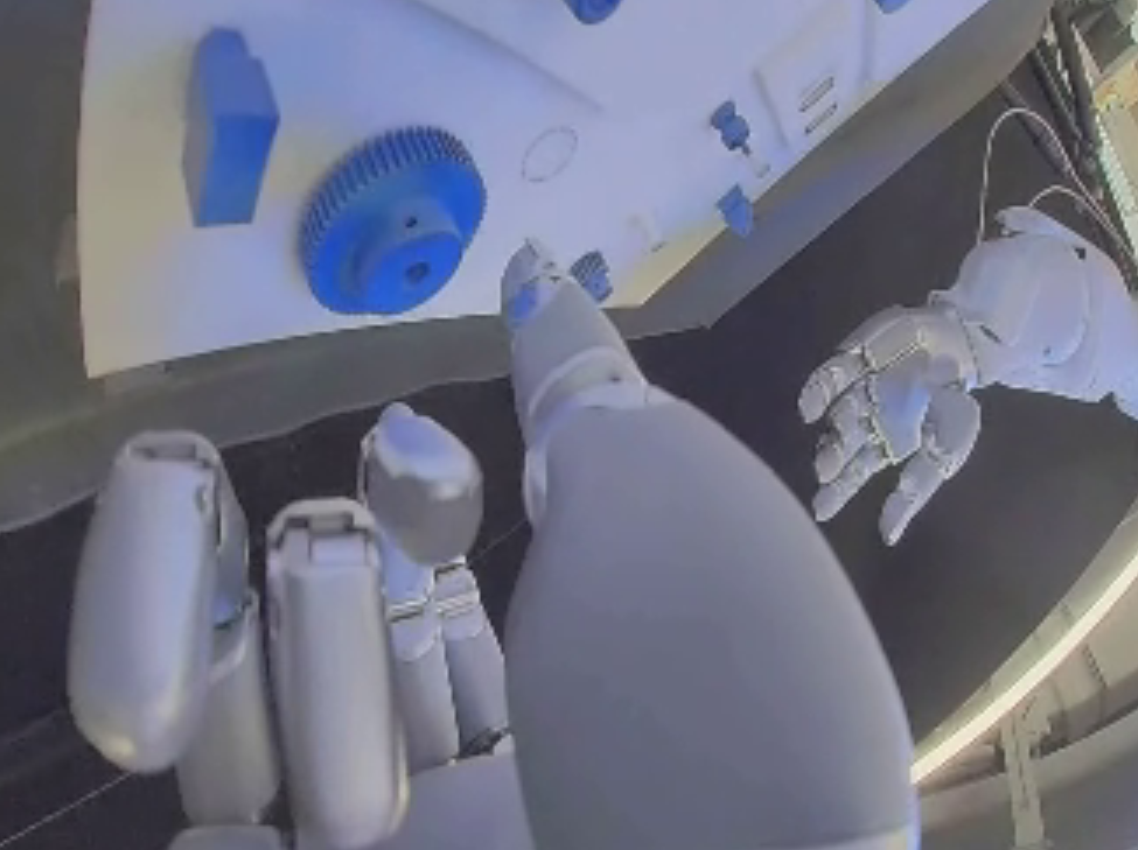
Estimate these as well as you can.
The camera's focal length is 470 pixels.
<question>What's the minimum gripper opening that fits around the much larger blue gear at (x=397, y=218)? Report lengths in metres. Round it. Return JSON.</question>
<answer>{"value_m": 0.06}</answer>
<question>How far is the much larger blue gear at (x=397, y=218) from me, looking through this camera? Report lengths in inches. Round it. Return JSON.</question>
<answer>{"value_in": 5}</answer>
